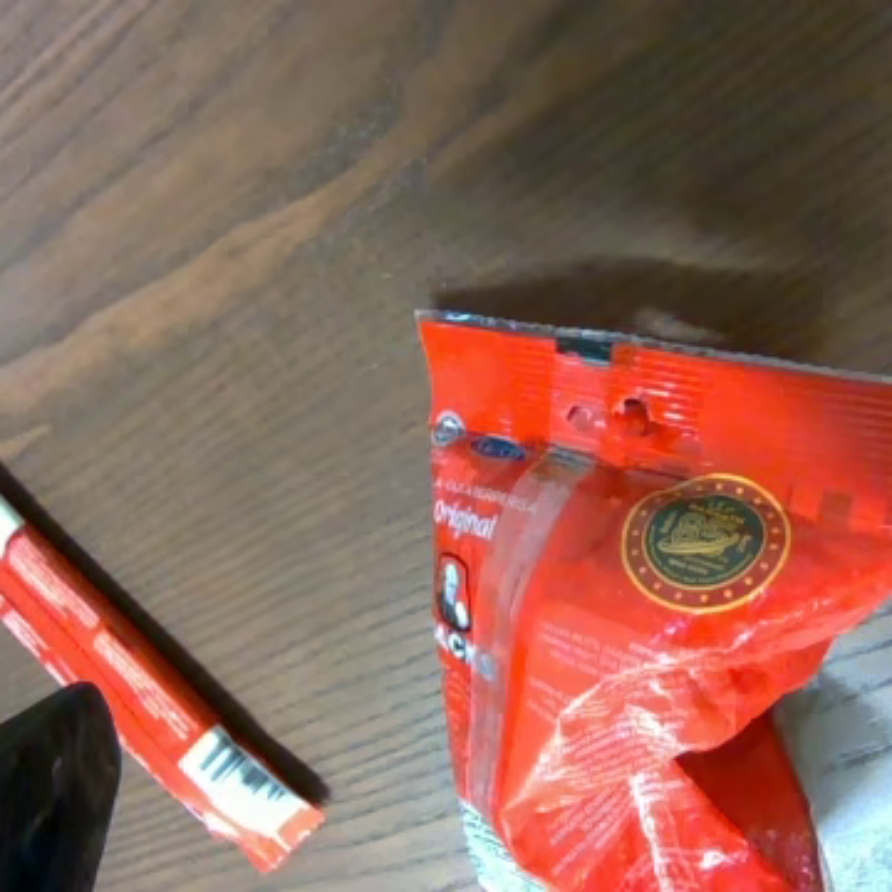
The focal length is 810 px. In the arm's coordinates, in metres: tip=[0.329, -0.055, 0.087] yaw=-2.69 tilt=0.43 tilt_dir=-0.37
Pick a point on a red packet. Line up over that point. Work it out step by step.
Red packet: at (695, 494)
Going straight down, the gripper lands at: (572, 623)
Offset right in the picture ~ 0.019 m
Offset up in the picture ~ 0.022 m
Picture right, in the arm's axes = (cos(yaw), sin(yaw)) = (cos(-2.69), sin(-2.69)) = (-0.900, -0.436)
Picture up, in the arm's axes = (-sin(yaw), cos(yaw)) = (0.436, -0.900)
Move = offset right * picture right + offset up * picture up = 0.019 * (-0.900, -0.436) + 0.022 * (0.436, -0.900) = (-0.008, -0.028) m
Goal = tip + move = (0.329, -0.055) + (-0.008, -0.028) = (0.321, -0.083) m
Distance to move = sqrt((-0.008)**2 + (-0.028)**2) = 0.029 m
Lined up before moving (within 0.02 m)? 0.029 >= 0.02, so no
